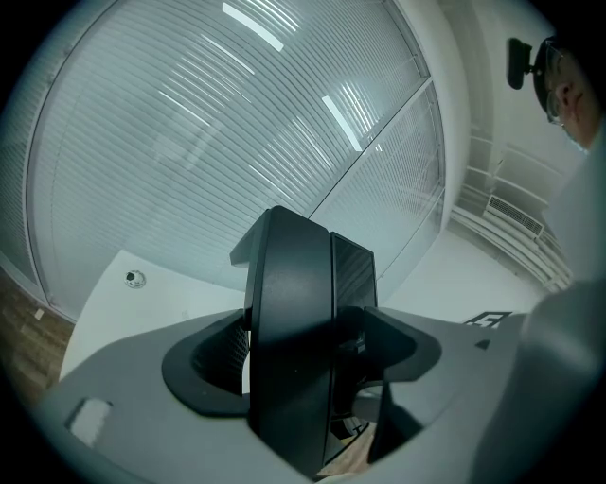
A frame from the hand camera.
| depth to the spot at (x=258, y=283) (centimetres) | 8.0 |
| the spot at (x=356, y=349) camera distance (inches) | 3.9 |
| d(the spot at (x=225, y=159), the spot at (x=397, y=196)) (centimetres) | 92.9 |
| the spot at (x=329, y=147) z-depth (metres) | 0.467 |
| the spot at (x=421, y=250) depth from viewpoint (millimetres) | 1657 |
